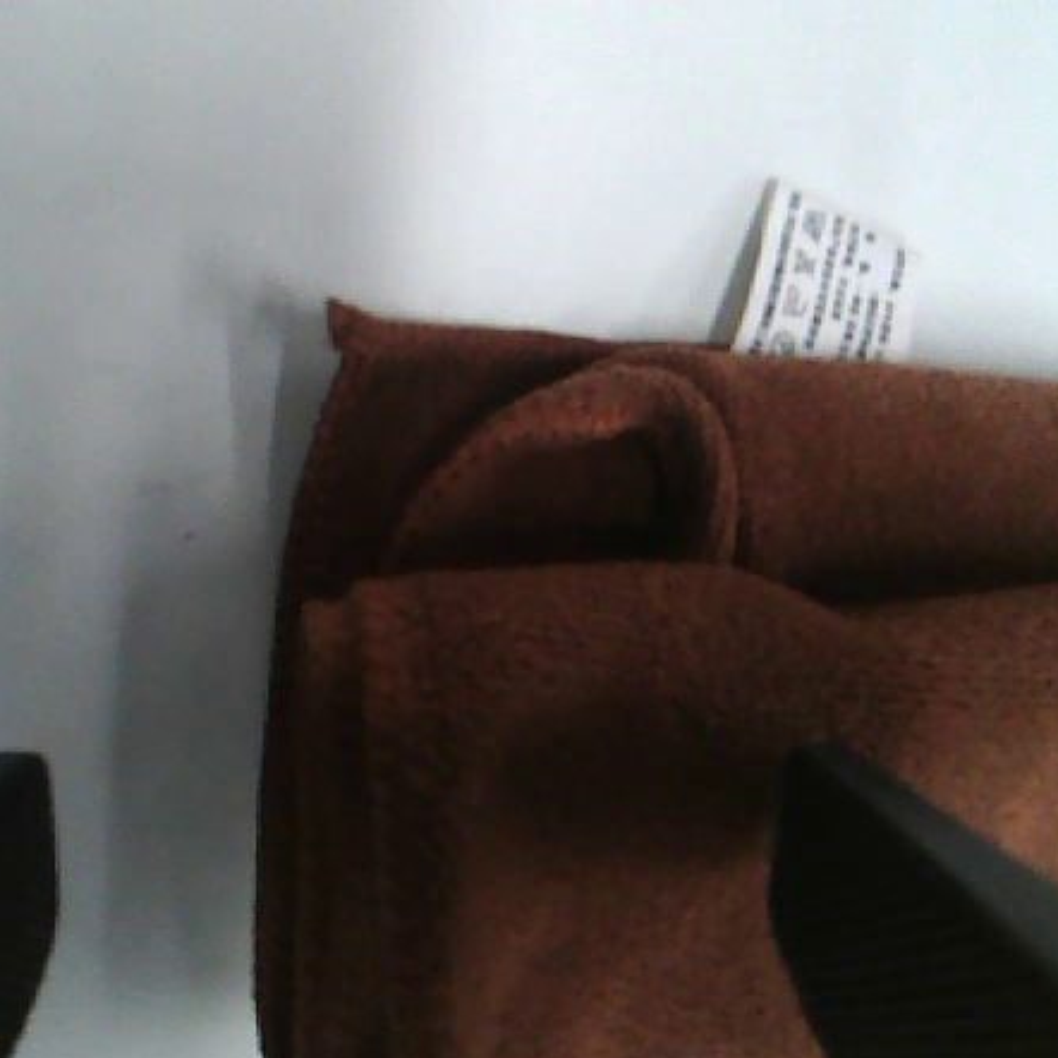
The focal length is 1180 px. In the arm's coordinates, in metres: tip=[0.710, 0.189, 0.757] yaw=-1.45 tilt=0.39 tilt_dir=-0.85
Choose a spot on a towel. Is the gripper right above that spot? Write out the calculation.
Towel: at (532, 920)
Spot straight below the gripper: (413, 832)
Gap right in the image ~ 0.008 m
Gap up in the image ~ -0.005 m
Image right, in the arm's axes = (cos(yaw), sin(yaw)) = (cos(-1.45), sin(-1.45)) = (0.121, -0.993)
Image up, in the arm's axes = (-sin(yaw), cos(yaw)) = (0.993, 0.121)
Move = gap right * image right + gap up * image up = 0.008 * (0.121, -0.993) + (-0.005) * (0.993, 0.121) = (-0.004, -0.009) m
New position = tip + move = (0.710, 0.189) + (-0.004, -0.009) = (0.706, 0.180) m
Length of the move = sqrt((-0.004)**2 + (-0.009)**2) = 0.010 m
Lined up (within 0.02 m)? 0.010 < 0.02, so yes
